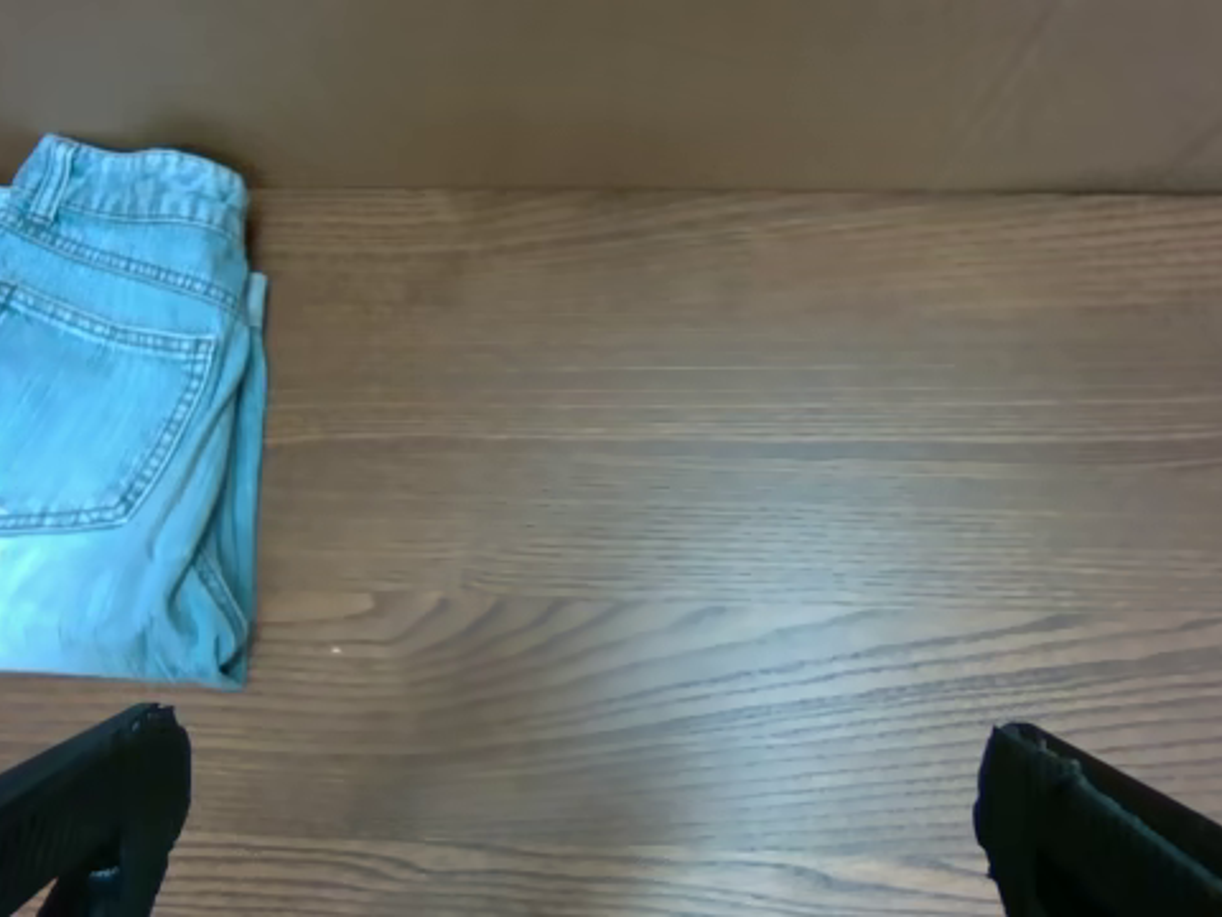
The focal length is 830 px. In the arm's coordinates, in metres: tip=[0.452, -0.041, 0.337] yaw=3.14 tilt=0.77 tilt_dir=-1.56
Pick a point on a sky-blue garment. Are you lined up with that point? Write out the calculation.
Sky-blue garment: pixel (24, 543)
Spot straight below the gripper: (595, 737)
Error right in the image ≈ -0.277 m
Error up in the image ≈ 0.085 m
Image right, in the arm's axes = (cos(yaw), sin(yaw)) = (cos(3.14), sin(3.14)) = (-1.000, 0.002)
Image up, in the arm's axes = (-sin(yaw), cos(yaw)) = (-0.002, -1.000)
Move = error right × image right + error up × image up = -0.277 × (-1.000, 0.002) + 0.085 × (-0.002, -1.000) = (0.277, -0.086) m
New position = tip + move = (0.452, -0.041) + (0.277, -0.086) = (0.729, -0.127) m
Distance to move = √(0.277² + (-0.086)²) = 0.290 m
Lined up (within 0.02 m)? 0.290 ≥ 0.02, so no
